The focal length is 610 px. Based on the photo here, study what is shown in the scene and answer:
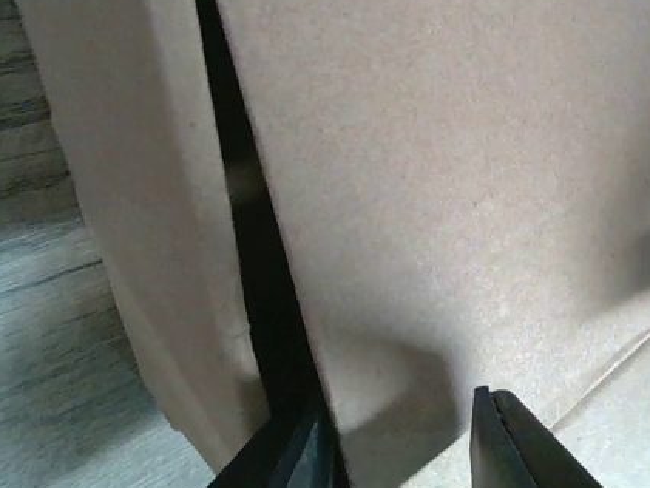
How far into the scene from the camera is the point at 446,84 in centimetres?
7.9

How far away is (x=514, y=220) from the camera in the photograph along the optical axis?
0.303 feet

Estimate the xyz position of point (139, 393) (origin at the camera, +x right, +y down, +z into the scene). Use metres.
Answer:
(-0.042, 0.034, 0.148)

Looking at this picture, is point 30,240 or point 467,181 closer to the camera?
point 467,181

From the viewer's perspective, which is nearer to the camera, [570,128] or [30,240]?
[570,128]

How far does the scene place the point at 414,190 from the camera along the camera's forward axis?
0.261ft

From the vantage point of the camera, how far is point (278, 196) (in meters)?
0.070

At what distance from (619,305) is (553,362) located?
0.074 feet

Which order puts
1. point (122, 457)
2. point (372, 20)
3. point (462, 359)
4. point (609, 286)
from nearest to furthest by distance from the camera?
point (372, 20) < point (462, 359) < point (609, 286) < point (122, 457)

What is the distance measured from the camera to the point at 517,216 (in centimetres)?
9.3

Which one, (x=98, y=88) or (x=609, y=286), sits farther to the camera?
(x=609, y=286)

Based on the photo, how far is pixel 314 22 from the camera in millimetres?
67

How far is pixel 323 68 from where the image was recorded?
6.9cm

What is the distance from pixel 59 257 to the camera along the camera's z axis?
127 millimetres

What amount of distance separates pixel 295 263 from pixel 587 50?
6.4 cm

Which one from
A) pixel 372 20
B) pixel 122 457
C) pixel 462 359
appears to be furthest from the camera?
pixel 122 457

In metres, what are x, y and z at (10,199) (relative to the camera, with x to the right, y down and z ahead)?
(-0.057, -0.008, 0.118)

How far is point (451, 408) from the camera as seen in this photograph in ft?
0.303

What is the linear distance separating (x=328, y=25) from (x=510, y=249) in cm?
4.6

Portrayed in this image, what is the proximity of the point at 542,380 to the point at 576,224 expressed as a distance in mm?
28

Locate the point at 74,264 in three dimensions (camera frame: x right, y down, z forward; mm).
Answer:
(-50, 4, 129)

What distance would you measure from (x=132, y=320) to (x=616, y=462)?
10.5 centimetres
